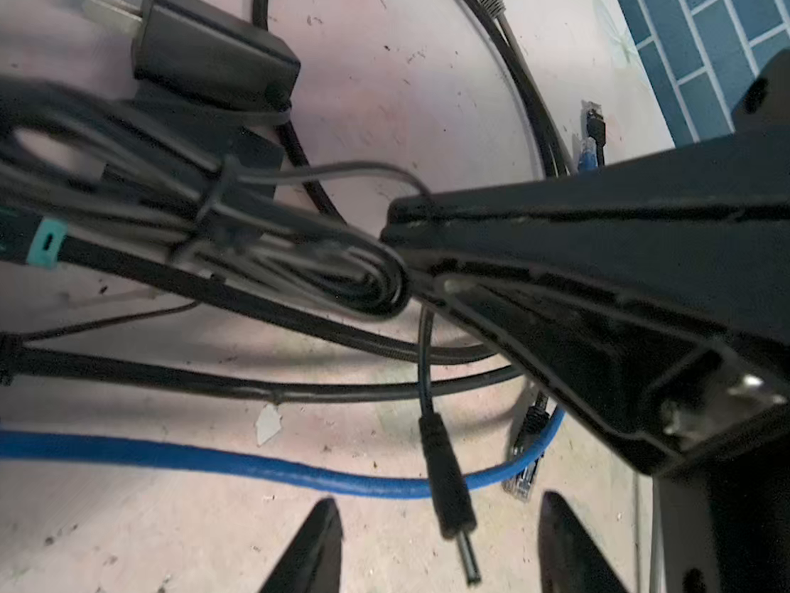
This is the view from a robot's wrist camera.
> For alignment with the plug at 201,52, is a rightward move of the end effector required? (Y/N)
N
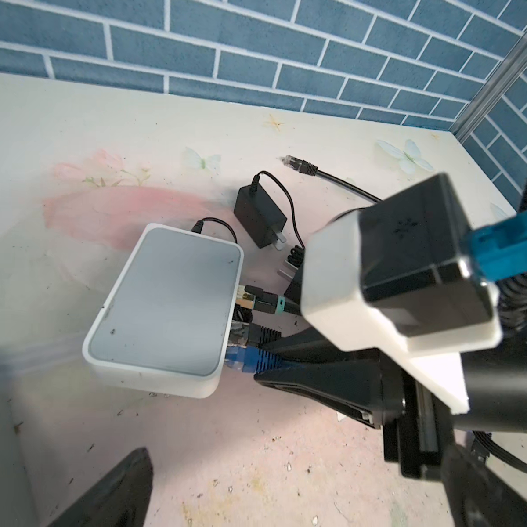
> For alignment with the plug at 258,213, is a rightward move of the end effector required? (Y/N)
N
